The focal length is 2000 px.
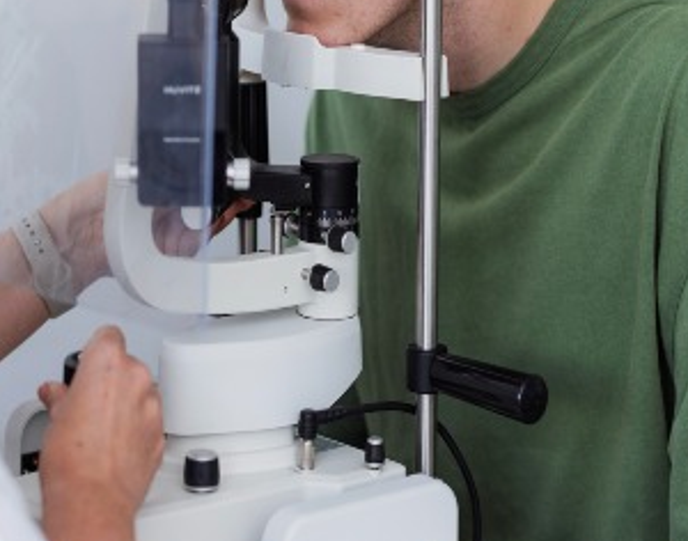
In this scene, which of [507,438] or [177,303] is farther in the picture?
[507,438]

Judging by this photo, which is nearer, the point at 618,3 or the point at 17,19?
the point at 17,19

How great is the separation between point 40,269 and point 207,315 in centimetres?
14

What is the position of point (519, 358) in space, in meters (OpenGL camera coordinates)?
(0.13, -0.07, -1.51)

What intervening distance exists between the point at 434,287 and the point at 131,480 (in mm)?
285

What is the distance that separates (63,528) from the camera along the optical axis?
3.50 feet

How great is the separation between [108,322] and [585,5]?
1.53 feet

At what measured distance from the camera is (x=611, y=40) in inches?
58.2

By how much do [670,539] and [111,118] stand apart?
18.6 inches

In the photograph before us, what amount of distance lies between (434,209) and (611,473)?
264 millimetres

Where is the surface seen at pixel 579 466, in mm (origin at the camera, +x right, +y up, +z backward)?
(172, -143, -1481)

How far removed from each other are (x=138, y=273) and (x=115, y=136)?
0.09m

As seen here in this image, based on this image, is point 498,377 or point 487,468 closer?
point 498,377

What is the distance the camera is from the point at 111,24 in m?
1.19

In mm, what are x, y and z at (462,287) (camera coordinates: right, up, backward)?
(92, -13, -1563)

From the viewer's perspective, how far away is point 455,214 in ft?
5.16

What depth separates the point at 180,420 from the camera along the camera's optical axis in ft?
4.06

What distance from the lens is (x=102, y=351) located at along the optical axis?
119cm

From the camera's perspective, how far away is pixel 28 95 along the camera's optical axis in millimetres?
1246

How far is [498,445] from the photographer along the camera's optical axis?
5.02 ft

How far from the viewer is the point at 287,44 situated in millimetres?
1362
